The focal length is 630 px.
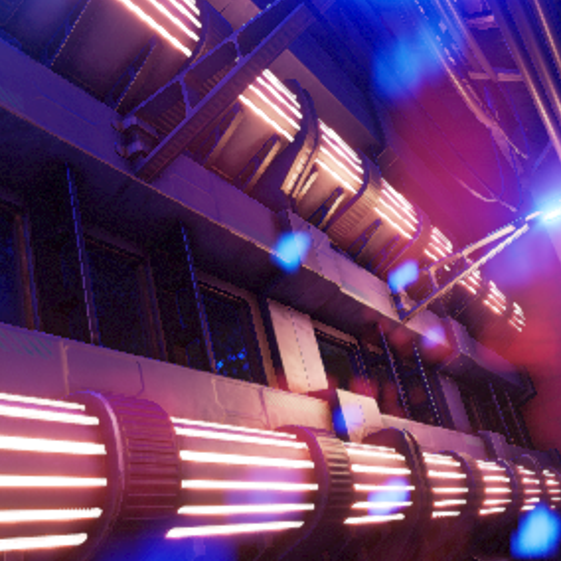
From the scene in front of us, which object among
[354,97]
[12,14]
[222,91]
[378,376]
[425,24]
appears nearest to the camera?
[222,91]

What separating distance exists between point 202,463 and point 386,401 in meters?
6.05

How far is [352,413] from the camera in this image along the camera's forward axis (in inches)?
255

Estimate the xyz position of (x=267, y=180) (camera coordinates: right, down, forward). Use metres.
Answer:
(-0.09, -1.17, 8.21)

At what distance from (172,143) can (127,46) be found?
149 centimetres

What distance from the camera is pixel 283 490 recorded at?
4.28m

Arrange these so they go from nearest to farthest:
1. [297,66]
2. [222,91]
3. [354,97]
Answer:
[222,91]
[297,66]
[354,97]

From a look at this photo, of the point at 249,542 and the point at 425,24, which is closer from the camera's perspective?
the point at 249,542

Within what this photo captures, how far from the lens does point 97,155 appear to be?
545cm

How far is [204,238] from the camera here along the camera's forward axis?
650 centimetres

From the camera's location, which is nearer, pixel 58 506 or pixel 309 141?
pixel 58 506

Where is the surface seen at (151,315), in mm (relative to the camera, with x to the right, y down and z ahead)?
(-1102, 355, 5970)

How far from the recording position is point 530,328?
51.3ft

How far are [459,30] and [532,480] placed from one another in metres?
6.85

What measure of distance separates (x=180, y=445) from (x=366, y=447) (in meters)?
2.43

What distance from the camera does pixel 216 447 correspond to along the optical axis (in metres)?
3.94

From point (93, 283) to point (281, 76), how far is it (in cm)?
663

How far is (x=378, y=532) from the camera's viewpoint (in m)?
5.71

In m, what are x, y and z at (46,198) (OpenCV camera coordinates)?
(-1.73, -0.57, 5.43)

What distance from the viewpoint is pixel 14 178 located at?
5.29 metres

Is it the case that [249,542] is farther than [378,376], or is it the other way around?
[378,376]

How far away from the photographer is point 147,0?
6421 millimetres

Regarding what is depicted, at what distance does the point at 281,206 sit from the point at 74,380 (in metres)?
4.32
